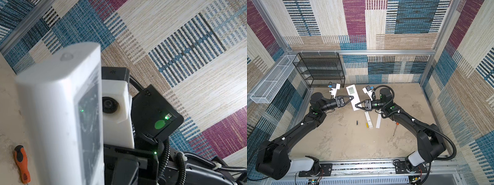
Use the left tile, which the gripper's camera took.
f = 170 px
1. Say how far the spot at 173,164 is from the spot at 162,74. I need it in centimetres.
47.1 centimetres
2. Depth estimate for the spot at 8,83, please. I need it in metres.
0.605 metres
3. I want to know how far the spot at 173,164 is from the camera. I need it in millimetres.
314 millimetres
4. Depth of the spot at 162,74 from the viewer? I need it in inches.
29.3 inches
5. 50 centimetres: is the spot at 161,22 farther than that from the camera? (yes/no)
yes
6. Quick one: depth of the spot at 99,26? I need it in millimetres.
719 millimetres
